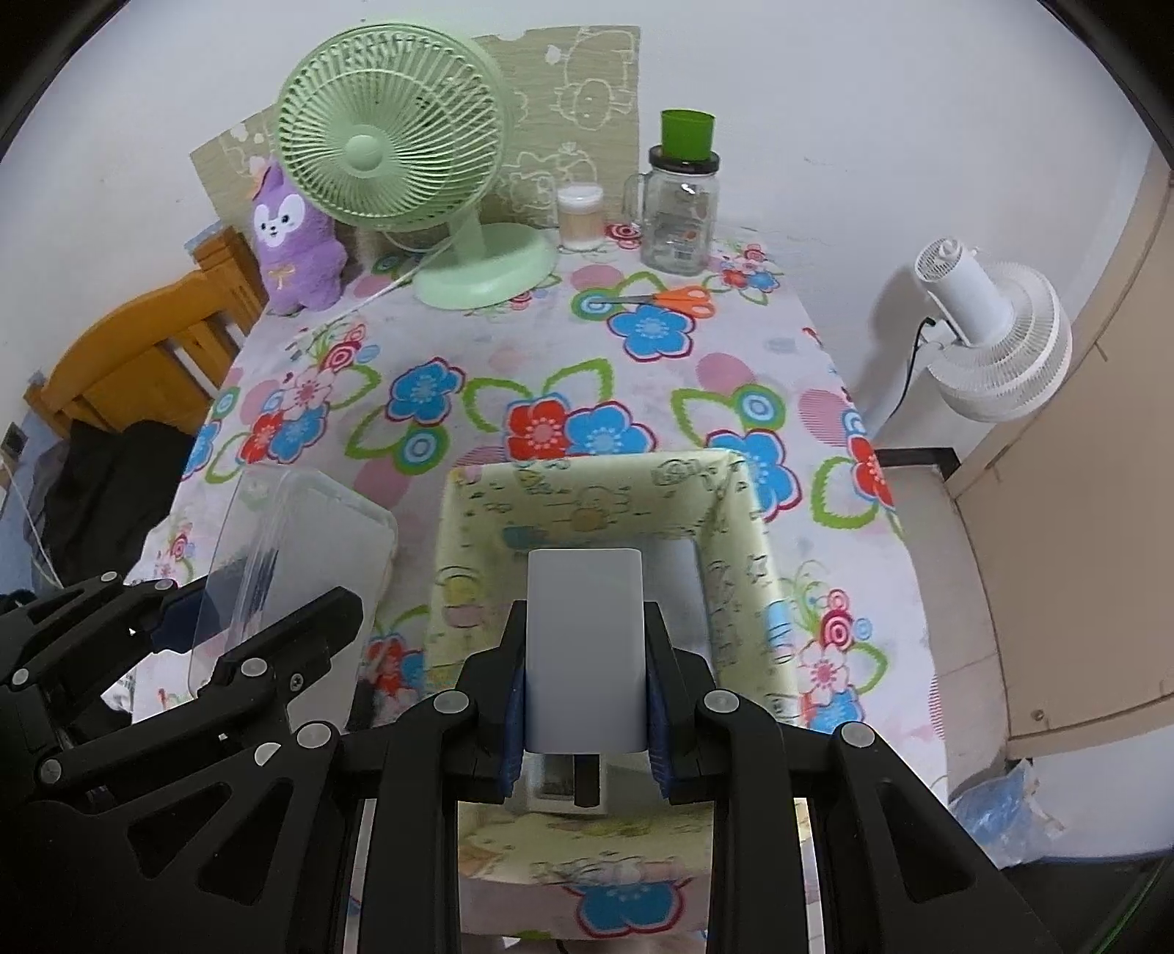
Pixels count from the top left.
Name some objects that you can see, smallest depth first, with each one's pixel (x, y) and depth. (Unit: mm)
- green plastic cup: [687, 134], 312 mm
- glass mason jar: [673, 205], 380 mm
- purple plush toy: [301, 260], 418 mm
- orange scissors: [695, 301], 429 mm
- small jar with white lid: [580, 213], 441 mm

